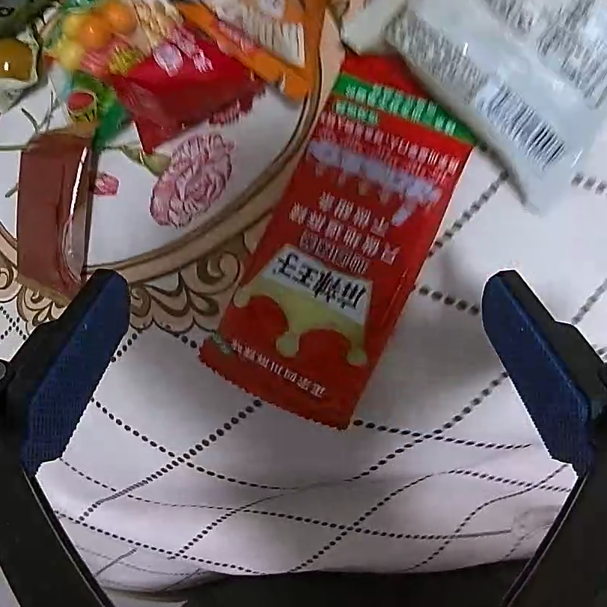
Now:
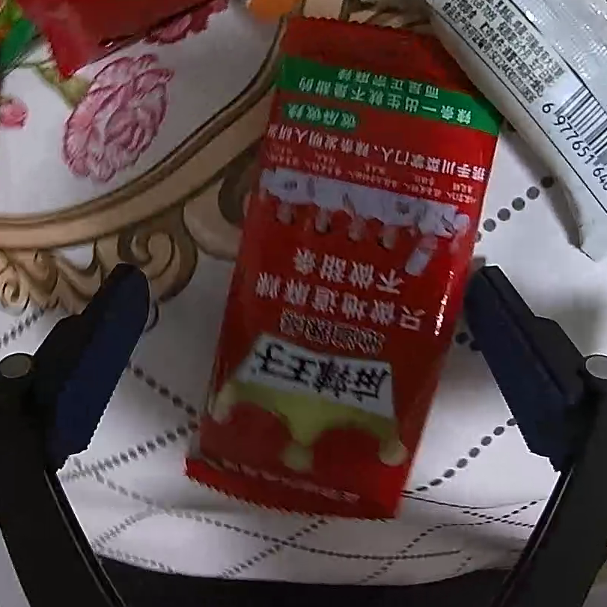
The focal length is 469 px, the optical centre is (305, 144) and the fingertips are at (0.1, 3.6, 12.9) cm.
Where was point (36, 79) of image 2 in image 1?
[124, 158]
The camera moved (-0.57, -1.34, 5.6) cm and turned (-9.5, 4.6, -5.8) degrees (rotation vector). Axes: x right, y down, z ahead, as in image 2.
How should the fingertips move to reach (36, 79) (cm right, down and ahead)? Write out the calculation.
Same point in image 1: (124, 158)
Lens distortion: too large to triangulate
Estimated depth ≈ 13.2 cm
Right of the camera ≈ -8.7 cm
Down from the camera ≈ -2.1 cm
Offset = (right, down, depth) - fingertips = (-8.7, -2.1, 13.2) - (0.1, 3.6, 12.9) = (-8.8, -5.7, 0.3) cm
Between the fingers? no
